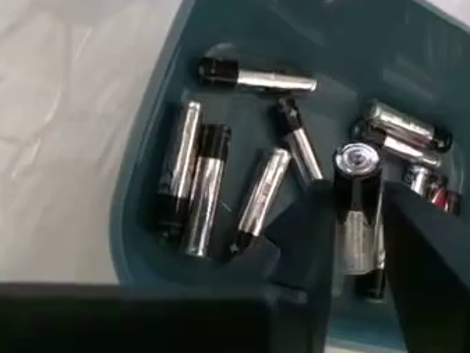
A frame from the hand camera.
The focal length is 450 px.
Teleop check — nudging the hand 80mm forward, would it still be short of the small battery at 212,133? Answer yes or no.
No
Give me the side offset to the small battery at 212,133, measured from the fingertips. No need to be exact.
41mm to the left
